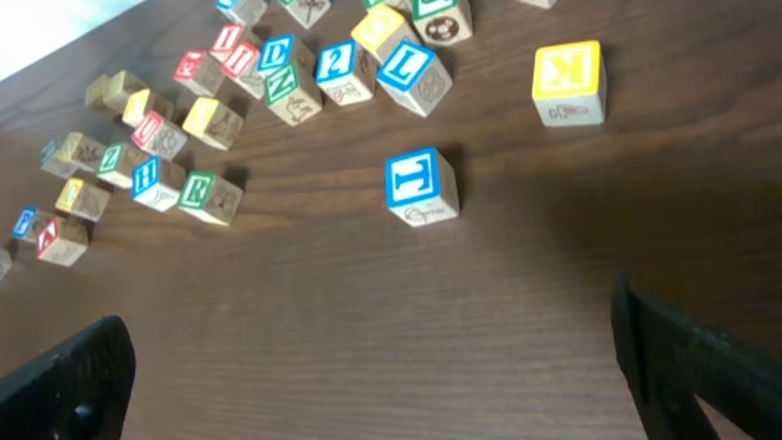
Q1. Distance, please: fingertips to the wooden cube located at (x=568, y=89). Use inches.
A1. About 7.2 in.

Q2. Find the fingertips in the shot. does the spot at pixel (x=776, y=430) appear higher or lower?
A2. Lower.

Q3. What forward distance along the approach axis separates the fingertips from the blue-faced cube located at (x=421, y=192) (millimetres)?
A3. About 148 mm.

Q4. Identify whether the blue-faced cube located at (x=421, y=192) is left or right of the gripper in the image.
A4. Right.

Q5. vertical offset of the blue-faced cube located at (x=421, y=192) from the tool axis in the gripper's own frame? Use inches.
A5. 1.6 in down.

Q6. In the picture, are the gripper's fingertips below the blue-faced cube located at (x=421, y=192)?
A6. Yes.

